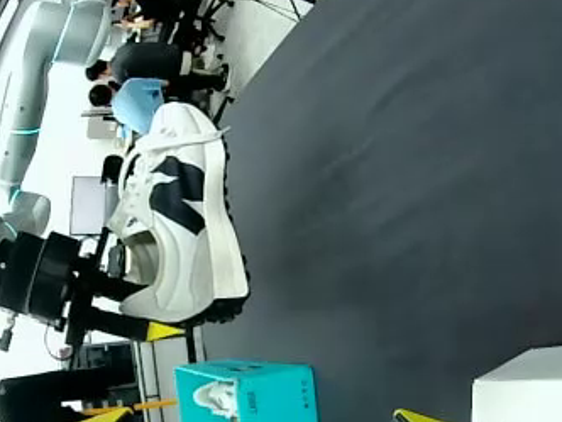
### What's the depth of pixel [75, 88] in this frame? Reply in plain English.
The z-distance from the camera to pixel [75, 88] is 3534 millimetres.

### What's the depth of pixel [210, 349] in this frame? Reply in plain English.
The z-distance from the camera to pixel [210, 349] is 1015 millimetres.

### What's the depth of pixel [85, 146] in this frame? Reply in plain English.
The z-distance from the camera to pixel [85, 146] is 3404 millimetres.

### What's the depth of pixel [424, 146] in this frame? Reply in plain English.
The z-distance from the camera to pixel [424, 146] is 436 millimetres.

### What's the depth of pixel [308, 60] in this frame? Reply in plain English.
The z-distance from the camera to pixel [308, 60] is 663 millimetres.

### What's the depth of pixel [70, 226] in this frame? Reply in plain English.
The z-distance from the camera to pixel [70, 226] is 2962 millimetres.

